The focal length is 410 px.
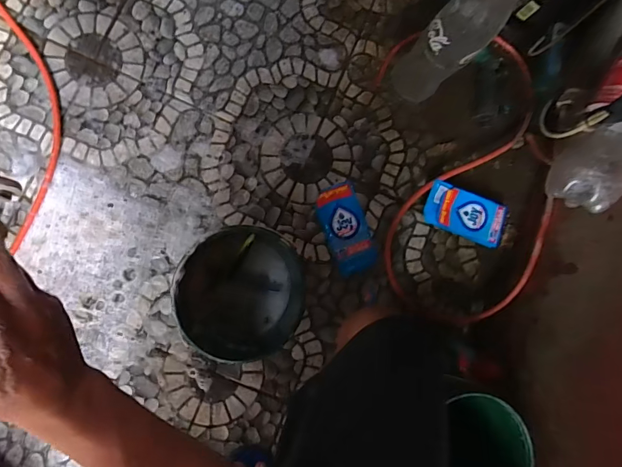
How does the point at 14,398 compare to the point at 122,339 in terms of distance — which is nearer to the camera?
the point at 14,398

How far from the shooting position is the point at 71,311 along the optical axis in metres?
0.625

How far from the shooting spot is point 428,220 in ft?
2.475

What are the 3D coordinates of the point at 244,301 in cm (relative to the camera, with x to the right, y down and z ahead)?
(-10.8, 10.8, 64.6)

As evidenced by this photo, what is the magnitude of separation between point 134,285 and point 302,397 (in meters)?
0.356

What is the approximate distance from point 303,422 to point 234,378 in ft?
0.848

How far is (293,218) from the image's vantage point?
0.720 m

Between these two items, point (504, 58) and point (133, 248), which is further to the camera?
point (504, 58)

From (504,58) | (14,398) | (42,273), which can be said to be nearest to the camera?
(14,398)

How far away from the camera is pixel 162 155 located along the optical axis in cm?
68.1

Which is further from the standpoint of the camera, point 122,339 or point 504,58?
point 504,58

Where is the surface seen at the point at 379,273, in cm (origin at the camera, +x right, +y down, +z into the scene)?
(11.9, 7.0, 73.4)

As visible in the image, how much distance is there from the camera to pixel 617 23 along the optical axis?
0.638m

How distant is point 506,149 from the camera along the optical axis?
78.4 cm

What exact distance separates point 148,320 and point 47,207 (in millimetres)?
245

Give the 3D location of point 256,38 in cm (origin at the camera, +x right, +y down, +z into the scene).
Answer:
(-10.0, -35.2, 73.6)

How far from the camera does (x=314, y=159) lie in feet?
2.419

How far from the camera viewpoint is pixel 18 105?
2.097 ft

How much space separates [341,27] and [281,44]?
0.400 ft

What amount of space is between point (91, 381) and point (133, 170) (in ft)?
1.448

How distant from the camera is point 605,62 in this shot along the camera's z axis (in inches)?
24.59

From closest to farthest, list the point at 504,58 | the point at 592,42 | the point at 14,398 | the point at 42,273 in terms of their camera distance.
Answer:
the point at 14,398
the point at 42,273
the point at 592,42
the point at 504,58

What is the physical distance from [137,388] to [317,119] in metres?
0.551
